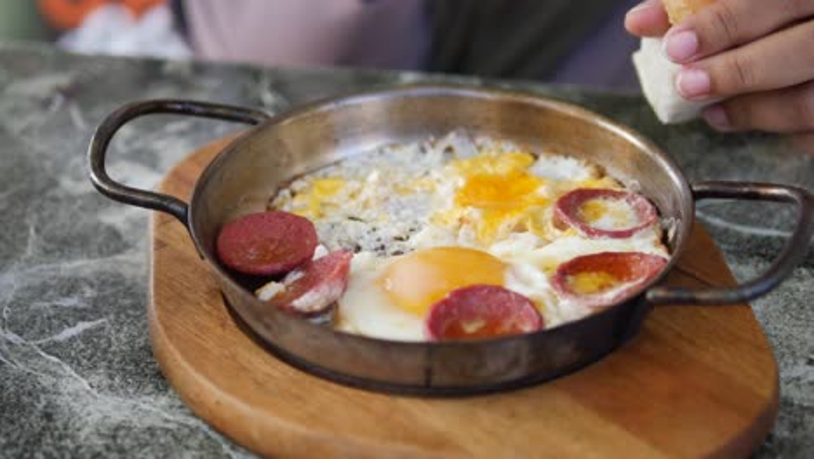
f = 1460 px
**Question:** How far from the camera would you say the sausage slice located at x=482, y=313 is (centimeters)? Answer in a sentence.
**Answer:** The estimated depth of the sausage slice located at x=482, y=313 from the camera is 46.4 cm.

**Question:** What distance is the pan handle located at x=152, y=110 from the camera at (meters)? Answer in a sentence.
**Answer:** The distance from the camera to the pan handle located at x=152, y=110 is 0.542 m.

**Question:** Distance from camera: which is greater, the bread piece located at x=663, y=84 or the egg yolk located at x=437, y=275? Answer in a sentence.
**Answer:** Of the two, the bread piece located at x=663, y=84 and the egg yolk located at x=437, y=275, the farther is the bread piece.

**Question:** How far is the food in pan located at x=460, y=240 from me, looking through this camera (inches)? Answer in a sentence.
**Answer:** In camera coordinates, the food in pan located at x=460, y=240 has a depth of 20.5 in.

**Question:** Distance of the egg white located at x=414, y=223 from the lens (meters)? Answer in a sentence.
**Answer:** The depth of the egg white located at x=414, y=223 is 0.535 m.

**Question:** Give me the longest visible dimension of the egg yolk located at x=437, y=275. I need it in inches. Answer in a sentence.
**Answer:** The longest measurement of the egg yolk located at x=437, y=275 is around 1.6 in.

